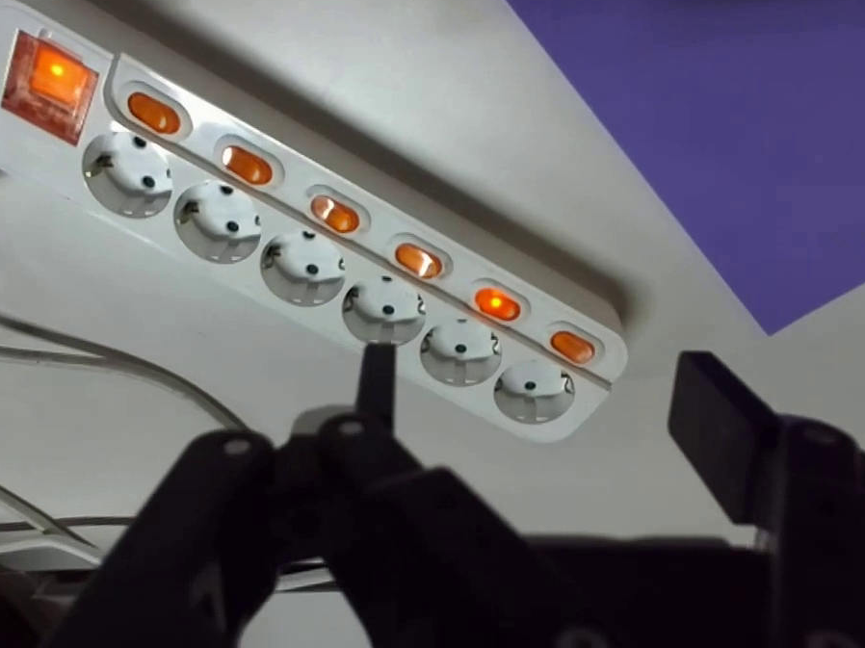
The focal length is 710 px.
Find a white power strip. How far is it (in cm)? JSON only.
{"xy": [91, 112], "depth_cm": 28.8}
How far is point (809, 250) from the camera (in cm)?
33.3
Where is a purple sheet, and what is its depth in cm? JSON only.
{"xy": [798, 83], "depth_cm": 29.4}
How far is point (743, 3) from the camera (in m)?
0.280
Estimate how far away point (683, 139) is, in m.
0.310
